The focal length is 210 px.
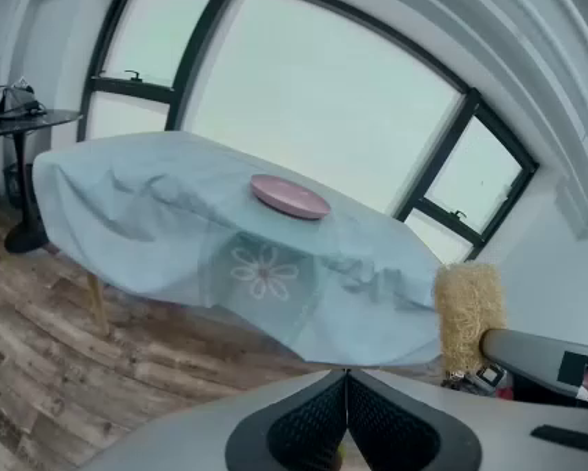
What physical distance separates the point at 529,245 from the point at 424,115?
1236 mm

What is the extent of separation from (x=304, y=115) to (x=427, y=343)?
4.426 ft

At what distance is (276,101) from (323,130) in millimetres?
337

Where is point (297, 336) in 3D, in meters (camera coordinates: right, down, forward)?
(0.001, 0.245, 0.478)

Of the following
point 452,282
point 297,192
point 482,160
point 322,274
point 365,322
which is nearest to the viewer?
point 452,282

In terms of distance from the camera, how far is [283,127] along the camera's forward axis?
4.200ft

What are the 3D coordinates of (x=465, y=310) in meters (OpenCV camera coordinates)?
(0.126, 0.054, 0.113)

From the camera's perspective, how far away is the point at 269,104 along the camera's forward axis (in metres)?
1.23

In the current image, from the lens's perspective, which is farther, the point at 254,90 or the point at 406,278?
the point at 254,90

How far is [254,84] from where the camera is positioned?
119.0cm

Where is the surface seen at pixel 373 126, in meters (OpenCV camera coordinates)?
(0.467, -0.710, 1.203)

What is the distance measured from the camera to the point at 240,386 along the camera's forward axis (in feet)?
2.37

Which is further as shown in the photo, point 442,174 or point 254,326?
point 442,174

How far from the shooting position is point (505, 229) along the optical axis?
1162mm

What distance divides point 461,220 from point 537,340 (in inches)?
69.56

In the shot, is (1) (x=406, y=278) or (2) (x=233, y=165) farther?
(2) (x=233, y=165)

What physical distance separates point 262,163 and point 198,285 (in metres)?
0.68

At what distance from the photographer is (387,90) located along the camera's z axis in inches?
43.23

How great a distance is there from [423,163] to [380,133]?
36.5 cm

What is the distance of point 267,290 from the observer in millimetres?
460

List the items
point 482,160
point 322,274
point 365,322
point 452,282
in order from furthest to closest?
point 482,160 > point 365,322 > point 322,274 > point 452,282

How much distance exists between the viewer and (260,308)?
48.0 cm

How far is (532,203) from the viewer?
3.194ft
